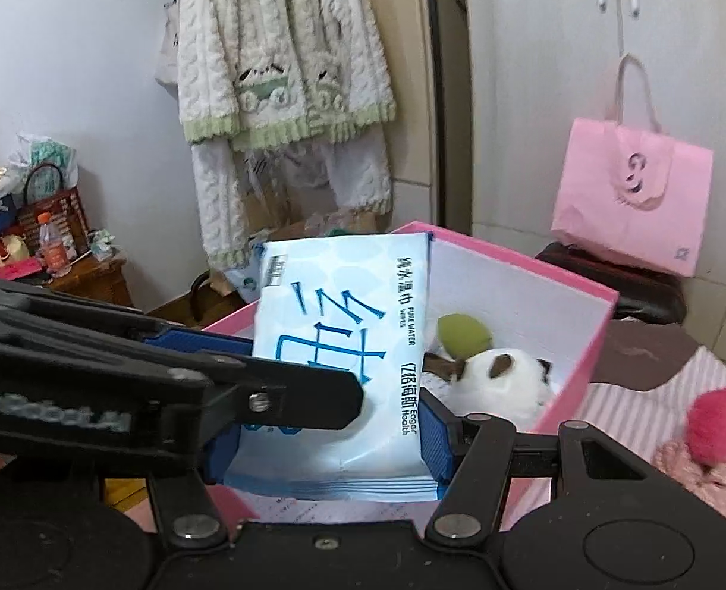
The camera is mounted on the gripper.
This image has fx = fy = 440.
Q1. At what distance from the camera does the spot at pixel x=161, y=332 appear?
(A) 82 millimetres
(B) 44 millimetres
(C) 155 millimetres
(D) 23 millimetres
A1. (C)

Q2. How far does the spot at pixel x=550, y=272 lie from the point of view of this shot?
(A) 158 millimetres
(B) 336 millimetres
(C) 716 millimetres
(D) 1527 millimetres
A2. (B)

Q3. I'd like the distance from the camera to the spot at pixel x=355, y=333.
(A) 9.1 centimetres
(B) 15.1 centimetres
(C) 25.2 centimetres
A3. (B)

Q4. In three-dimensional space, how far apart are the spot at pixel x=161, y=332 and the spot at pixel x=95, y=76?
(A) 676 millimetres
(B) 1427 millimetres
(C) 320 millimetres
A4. (B)

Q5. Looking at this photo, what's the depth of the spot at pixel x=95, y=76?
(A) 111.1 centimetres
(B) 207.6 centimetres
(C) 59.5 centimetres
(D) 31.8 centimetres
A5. (A)

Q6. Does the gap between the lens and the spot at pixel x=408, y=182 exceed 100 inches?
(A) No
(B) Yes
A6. (A)

